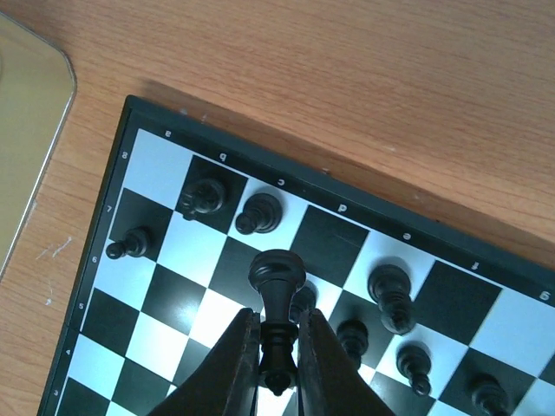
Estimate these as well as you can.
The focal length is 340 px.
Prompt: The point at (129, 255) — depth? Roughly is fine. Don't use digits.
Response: Eighteen centimetres

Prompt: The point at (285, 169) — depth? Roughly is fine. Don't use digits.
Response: Sixteen centimetres

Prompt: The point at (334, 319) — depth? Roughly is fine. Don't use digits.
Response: Seventeen centimetres

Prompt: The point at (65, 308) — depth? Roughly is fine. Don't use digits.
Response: Twenty-two centimetres

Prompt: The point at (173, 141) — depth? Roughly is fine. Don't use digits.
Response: Seventeen centimetres

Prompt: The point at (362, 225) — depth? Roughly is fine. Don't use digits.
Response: Sixteen centimetres

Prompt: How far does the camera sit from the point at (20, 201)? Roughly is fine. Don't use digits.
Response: Twenty-one centimetres

